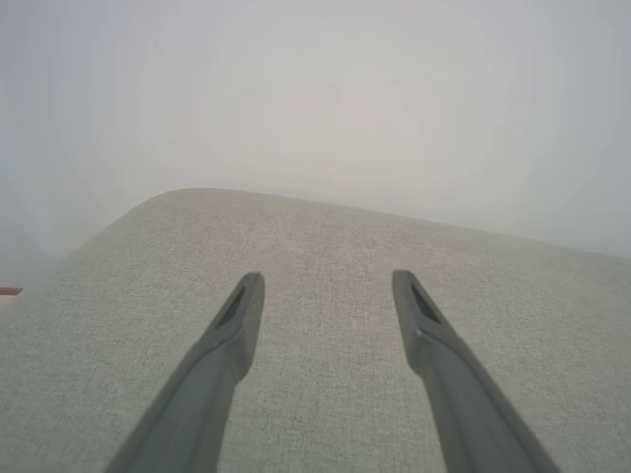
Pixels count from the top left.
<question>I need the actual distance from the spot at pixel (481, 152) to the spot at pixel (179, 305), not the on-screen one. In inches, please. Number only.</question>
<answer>22.5</answer>
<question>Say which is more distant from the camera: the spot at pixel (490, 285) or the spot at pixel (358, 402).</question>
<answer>spot at pixel (490, 285)</answer>
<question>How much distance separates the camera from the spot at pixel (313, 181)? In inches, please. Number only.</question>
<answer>25.4</answer>
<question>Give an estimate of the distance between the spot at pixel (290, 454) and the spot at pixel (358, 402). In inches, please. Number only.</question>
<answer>2.2</answer>
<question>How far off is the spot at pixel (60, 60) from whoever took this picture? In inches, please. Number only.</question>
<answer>22.4</answer>
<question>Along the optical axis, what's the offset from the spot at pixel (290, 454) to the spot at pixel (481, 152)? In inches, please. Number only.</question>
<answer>15.3</answer>
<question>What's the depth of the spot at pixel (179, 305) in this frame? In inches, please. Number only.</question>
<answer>11.1</answer>
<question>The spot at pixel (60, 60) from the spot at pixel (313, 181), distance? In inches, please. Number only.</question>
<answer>19.9</answer>
